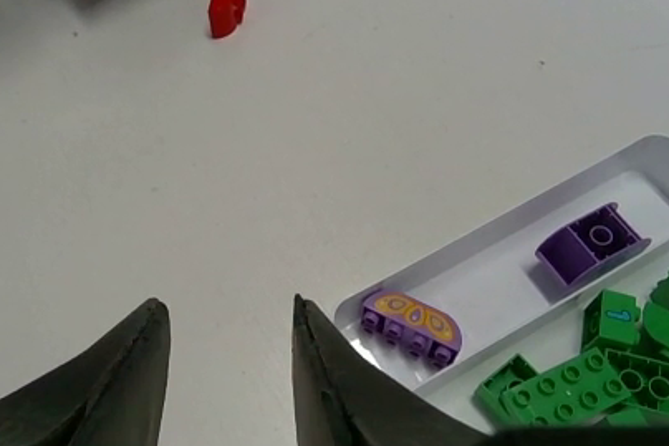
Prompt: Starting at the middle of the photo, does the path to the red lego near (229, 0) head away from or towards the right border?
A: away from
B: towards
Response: A

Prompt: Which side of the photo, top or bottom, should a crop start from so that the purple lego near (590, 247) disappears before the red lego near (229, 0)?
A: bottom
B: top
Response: A

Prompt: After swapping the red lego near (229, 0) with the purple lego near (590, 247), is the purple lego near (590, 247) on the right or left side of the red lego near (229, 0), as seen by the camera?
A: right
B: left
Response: B

